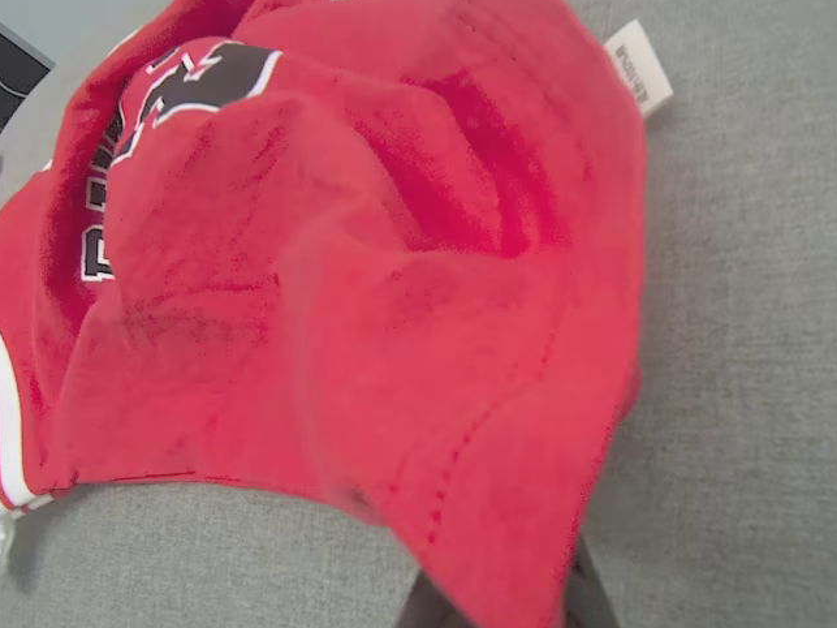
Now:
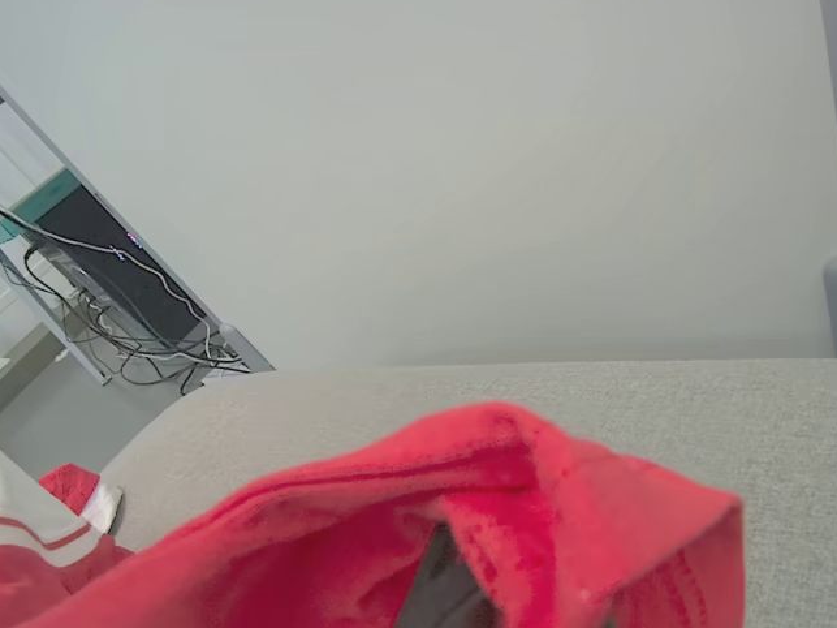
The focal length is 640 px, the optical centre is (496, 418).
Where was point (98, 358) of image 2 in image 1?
out of view
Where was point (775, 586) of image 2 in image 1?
out of view
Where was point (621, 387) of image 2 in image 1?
out of view
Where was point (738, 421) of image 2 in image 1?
out of view
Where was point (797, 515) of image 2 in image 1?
out of view
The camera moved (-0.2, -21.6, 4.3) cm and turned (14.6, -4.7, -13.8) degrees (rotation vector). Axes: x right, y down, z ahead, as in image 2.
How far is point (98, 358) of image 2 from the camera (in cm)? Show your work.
In image 1: out of view, so can't triangulate
Estimated depth: about 167.6 cm
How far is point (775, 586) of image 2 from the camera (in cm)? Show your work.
In image 1: out of view, so can't triangulate
Estimated depth: about 23.5 cm
